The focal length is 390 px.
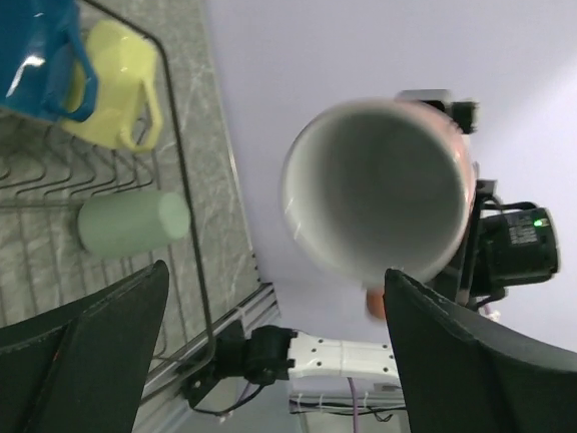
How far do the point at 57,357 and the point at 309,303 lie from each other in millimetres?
869

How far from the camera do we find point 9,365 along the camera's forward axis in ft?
0.217

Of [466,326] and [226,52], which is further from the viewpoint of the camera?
[226,52]

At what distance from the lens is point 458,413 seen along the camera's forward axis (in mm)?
81

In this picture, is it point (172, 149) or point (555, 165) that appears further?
point (555, 165)

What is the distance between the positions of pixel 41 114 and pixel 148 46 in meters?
0.131

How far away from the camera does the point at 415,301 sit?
0.112 m

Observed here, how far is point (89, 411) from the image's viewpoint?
9.2 cm

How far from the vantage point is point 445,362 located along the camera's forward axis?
0.089 meters

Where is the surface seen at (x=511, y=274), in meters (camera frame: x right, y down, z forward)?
(0.180, 0.046, 0.311)

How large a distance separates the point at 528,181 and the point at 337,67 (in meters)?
0.440

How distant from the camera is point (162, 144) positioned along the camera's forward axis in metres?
0.646

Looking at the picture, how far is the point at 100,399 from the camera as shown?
3.83 inches

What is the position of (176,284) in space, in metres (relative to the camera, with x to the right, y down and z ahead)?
(-0.177, 0.108, 0.622)

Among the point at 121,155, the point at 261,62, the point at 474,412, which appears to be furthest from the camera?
the point at 261,62

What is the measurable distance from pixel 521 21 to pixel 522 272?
606 mm

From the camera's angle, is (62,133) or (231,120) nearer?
(62,133)

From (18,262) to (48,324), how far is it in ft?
1.243

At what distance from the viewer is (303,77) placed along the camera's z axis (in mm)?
850

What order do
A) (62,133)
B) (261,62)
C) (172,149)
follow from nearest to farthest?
(62,133), (172,149), (261,62)

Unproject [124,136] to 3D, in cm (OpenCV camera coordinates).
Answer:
(-17.0, -8.3, 40.9)

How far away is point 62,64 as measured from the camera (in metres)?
0.339

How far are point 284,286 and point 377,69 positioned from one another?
1.707ft
